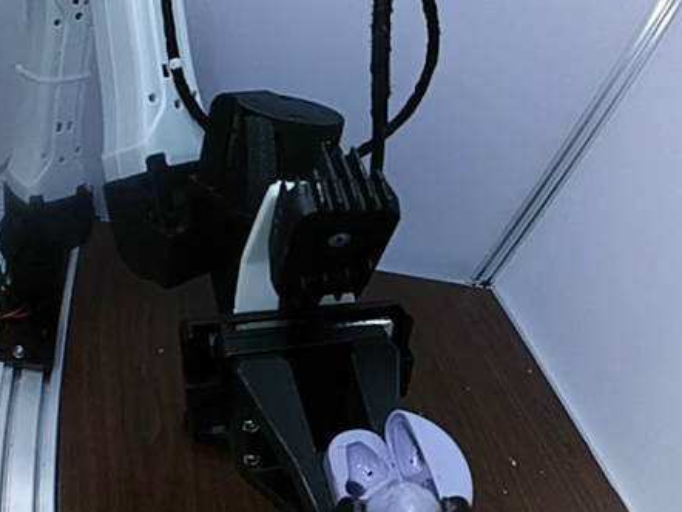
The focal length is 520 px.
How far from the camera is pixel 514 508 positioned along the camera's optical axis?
1.809 ft

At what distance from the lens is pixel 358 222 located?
6.20 inches

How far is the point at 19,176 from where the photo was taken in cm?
39.1

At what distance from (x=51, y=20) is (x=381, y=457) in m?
0.372

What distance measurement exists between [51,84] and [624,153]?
2.642 feet

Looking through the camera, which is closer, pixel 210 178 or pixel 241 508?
pixel 210 178

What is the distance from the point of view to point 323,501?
158 mm

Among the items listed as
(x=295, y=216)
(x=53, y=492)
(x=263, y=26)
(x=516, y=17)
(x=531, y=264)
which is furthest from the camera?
(x=531, y=264)

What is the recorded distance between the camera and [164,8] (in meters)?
0.302

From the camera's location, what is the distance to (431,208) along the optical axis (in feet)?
2.833

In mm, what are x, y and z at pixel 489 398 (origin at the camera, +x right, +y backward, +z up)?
(207, -699, -203)

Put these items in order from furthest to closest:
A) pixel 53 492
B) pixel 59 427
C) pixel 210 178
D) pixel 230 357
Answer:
pixel 59 427 > pixel 53 492 > pixel 210 178 > pixel 230 357

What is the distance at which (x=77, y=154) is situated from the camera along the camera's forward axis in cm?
40.7

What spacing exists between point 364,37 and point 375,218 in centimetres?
55.1

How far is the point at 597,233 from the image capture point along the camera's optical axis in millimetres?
790

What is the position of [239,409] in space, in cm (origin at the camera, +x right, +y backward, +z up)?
(-3.9, -19.2, -5.8)

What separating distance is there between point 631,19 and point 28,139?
2.843 ft

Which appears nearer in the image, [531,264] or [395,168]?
[395,168]

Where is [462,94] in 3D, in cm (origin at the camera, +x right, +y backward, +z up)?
(17.7, -73.5, 23.9)

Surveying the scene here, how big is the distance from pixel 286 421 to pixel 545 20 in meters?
0.728

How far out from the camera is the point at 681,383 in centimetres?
60.9

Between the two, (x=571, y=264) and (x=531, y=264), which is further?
(x=531, y=264)

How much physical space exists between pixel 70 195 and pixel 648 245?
76.0cm
